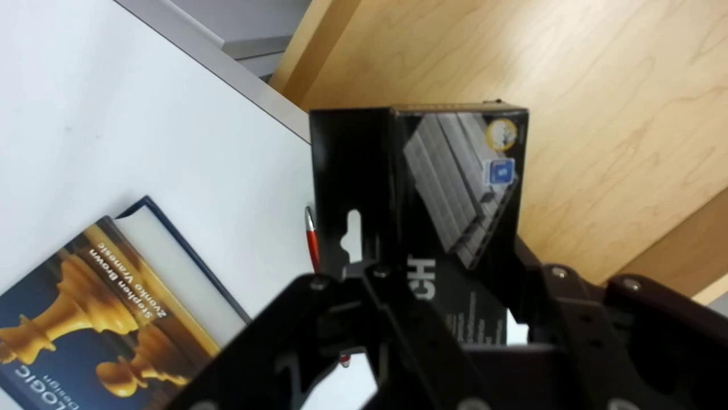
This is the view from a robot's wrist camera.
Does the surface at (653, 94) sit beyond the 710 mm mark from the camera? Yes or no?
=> No
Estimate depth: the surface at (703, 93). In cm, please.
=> 34 cm
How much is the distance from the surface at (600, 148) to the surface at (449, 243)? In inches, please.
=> 12 in
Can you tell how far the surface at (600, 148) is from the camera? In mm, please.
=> 373 mm
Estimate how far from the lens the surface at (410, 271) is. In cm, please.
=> 14 cm
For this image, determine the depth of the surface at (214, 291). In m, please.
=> 0.32 m
